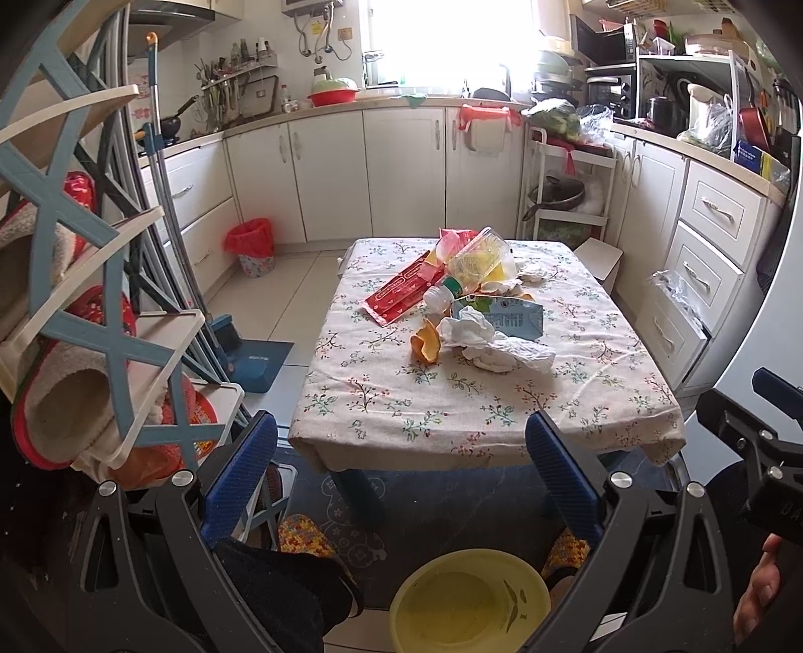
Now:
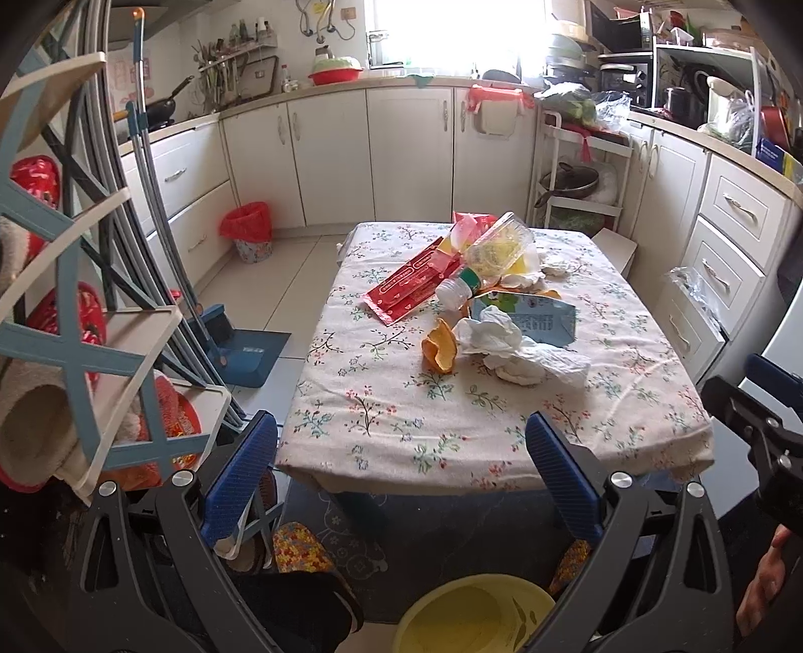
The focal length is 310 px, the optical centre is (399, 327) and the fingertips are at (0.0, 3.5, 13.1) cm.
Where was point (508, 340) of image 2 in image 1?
[483, 334]
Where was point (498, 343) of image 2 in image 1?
[474, 337]
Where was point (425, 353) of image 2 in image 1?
[413, 347]
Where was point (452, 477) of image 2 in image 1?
[435, 445]
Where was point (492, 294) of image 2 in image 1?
[470, 297]
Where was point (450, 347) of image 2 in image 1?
[435, 342]
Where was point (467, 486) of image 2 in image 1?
[448, 453]
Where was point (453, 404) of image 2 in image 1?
[437, 388]
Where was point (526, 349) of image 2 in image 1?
[498, 341]
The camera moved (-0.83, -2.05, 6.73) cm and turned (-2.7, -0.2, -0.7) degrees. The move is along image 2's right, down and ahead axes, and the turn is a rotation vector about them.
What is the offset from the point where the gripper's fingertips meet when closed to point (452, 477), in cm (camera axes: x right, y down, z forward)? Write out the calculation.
Match in image 1: (435, 445)
Lens distortion: too large to triangulate
Depth by eye: about 23.6 cm
Right of the camera: about 4.5 cm
Down from the camera: about 12.7 cm
Offset = (right, down, depth) - fingertips = (4.5, 12.7, 23.6) - (0.0, 3.5, 13.1) = (4.5, 9.2, 10.5) cm
Between the fingers? no
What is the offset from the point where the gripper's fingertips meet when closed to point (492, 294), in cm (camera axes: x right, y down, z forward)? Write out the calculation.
Match in image 1: (470, 297)
Lens distortion: too large to triangulate
Depth by eye: about 34.0 cm
Right of the camera: about 10.6 cm
Down from the camera: about -3.7 cm
Offset = (right, down, depth) - fingertips = (10.6, -3.7, 34.0) - (0.0, 3.5, 13.1) = (10.6, -7.2, 20.9) cm
Between the fingers? no
